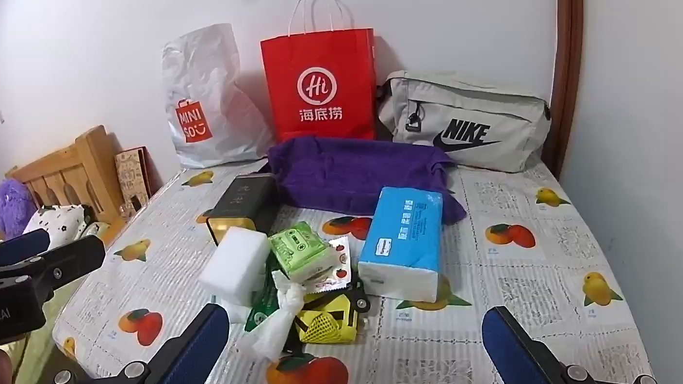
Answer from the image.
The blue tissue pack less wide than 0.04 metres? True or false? False.
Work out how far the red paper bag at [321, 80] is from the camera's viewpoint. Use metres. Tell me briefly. Estimated at 0.577 metres.
